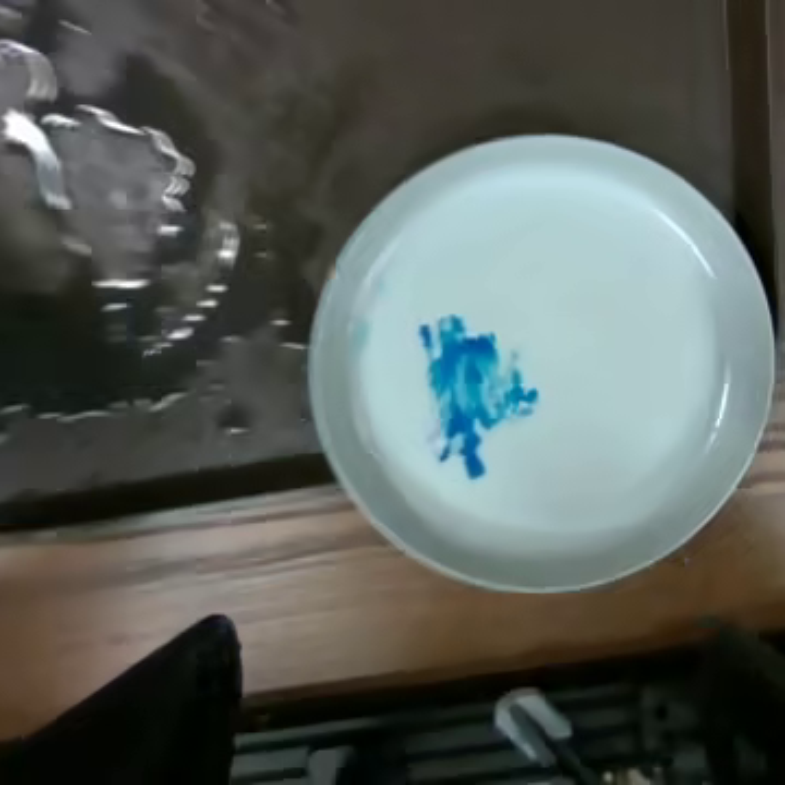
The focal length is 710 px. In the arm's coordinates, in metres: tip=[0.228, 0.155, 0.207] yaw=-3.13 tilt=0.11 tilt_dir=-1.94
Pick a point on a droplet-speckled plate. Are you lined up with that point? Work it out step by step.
Droplet-speckled plate: pixel (546, 347)
Spot straight below the gripper: (451, 310)
Offset right in the image ≈ 0.041 m
Offset up in the image ≈ -0.016 m
Image right, in the arm's axes = (cos(yaw), sin(yaw)) = (cos(-3.13), sin(-3.13)) = (-1.000, -0.012)
Image up, in the arm's axes = (-sin(yaw), cos(yaw)) = (0.012, -1.000)
Move = offset right × image right + offset up × image up = 0.041 × (-1.000, -0.012) + (-0.016) × (0.012, -1.000) = (-0.041, 0.016) m
New position = tip + move = (0.228, 0.155) + (-0.041, 0.016) = (0.187, 0.171) m
Distance to move = √((-0.041)² + 0.016²) = 0.044 m
Lined up (within 0.02 m)? 0.044 ≥ 0.02, so no
